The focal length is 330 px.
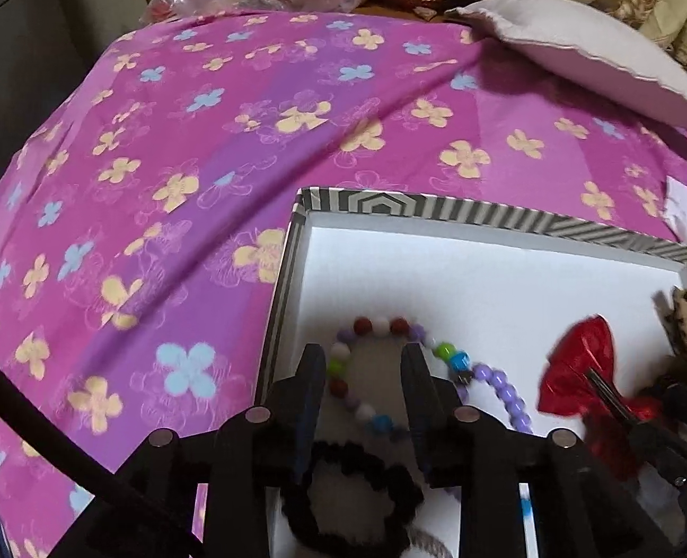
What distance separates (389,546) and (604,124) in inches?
18.14

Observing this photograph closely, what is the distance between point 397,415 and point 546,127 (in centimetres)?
29.9

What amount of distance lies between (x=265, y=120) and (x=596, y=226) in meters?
0.267

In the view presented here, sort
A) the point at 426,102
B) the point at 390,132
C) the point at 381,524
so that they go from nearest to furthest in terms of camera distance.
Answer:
the point at 381,524 < the point at 390,132 < the point at 426,102

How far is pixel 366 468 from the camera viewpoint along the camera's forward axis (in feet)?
0.431

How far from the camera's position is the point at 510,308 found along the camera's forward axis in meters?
0.172

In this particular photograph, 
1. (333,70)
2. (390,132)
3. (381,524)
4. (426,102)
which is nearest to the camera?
(381,524)

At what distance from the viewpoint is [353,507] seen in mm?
129

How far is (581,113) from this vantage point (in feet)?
0.905

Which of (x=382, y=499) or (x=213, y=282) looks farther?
(x=213, y=282)

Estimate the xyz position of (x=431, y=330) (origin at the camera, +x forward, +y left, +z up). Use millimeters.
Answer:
(168, -47, -28)

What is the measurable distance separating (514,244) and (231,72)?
1.105 feet

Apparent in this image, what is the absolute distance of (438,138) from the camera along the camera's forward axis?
0.786 ft

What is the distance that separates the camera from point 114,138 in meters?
0.261

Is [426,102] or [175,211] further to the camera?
[426,102]

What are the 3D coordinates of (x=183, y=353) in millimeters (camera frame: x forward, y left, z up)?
(167, 92, -43)

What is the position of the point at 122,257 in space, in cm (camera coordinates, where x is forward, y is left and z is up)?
(17.7, 14.5, 1.3)

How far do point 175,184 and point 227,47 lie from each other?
0.258 metres

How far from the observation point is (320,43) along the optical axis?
1.050 feet

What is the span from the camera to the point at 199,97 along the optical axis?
0.281 meters

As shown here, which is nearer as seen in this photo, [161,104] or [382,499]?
[382,499]

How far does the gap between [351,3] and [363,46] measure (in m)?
0.246

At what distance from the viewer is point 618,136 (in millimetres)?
262
